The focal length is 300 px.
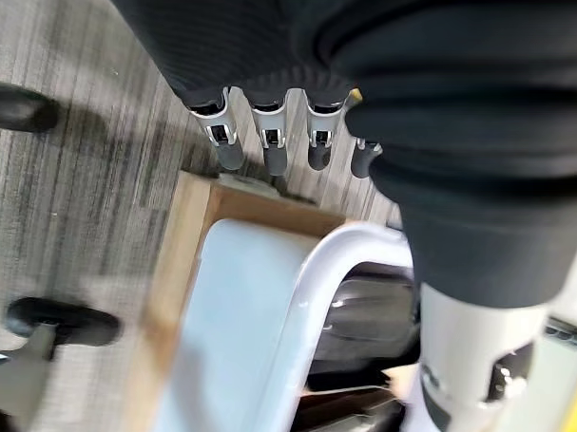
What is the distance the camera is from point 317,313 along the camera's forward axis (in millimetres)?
168

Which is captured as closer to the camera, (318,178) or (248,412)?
(248,412)

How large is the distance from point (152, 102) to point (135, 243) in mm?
265

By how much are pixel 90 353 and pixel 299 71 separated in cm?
68.8

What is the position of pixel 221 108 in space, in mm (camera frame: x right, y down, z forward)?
(-27, -44, 124)

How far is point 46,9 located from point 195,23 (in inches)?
23.43

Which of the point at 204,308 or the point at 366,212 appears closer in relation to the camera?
the point at 204,308

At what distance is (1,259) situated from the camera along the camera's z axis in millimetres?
486

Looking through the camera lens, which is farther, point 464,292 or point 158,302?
point 158,302

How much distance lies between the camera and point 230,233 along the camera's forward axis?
15.10 inches

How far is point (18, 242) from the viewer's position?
0.493 meters

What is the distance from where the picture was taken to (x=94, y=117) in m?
0.515

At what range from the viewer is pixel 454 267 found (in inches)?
2.34

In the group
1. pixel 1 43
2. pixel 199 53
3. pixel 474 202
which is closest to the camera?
pixel 474 202

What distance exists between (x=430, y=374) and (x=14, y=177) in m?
0.627

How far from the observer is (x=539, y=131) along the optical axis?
0.141 ft

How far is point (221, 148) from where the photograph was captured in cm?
16.1

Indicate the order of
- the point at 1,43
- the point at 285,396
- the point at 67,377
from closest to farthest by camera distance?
the point at 285,396
the point at 1,43
the point at 67,377

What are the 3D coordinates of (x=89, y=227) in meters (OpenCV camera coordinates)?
(-0.353, 0.021, 0.535)

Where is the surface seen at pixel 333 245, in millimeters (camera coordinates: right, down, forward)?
(28, 19, 184)

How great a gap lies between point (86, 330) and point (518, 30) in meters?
0.679

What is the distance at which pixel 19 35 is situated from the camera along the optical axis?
453 mm

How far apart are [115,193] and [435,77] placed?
1.973ft
